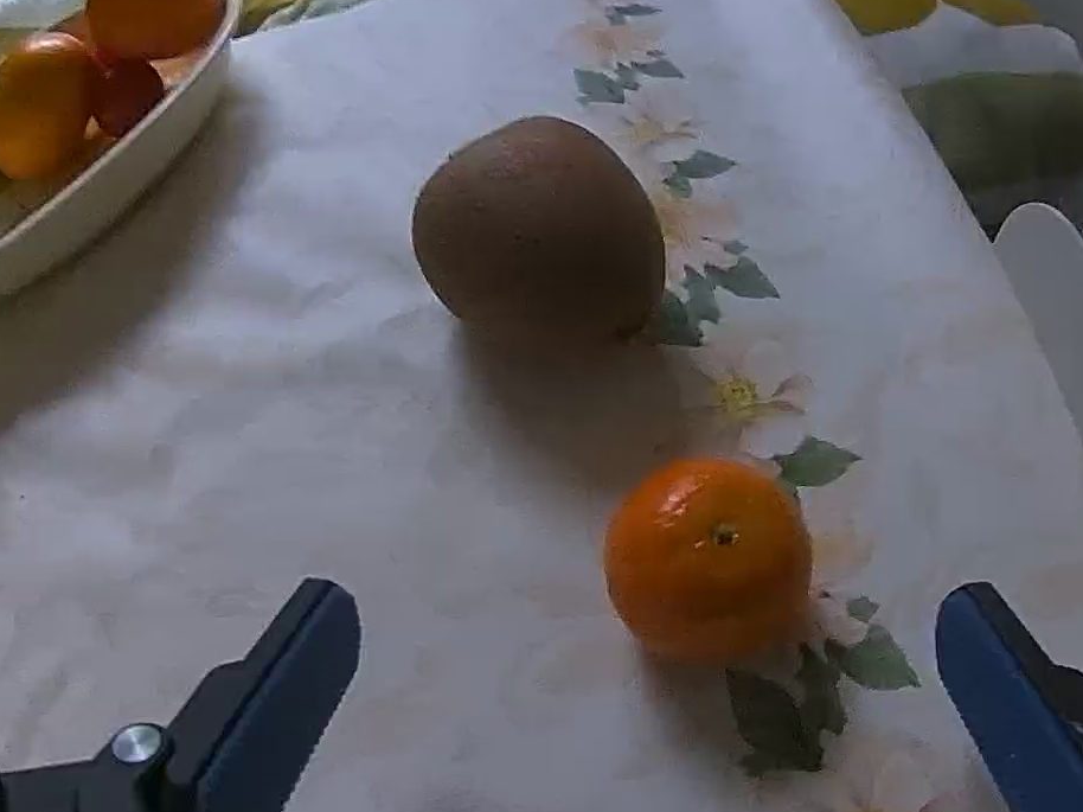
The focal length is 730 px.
Operator: Looking at the orange seen at x=710, y=549 and the brown kiwi seen at x=532, y=232, which would be longer if you measured them in real life?
Robot: the brown kiwi
Operator: If the robot picked up the brown kiwi seen at x=532, y=232, would it need to carry it left or right to reach the orange seen at x=710, y=549?
Robot: right
Operator: Relative to the photo, should the brown kiwi seen at x=532, y=232 be pushed down or up so it arrives at the orange seen at x=710, y=549?
Robot: down
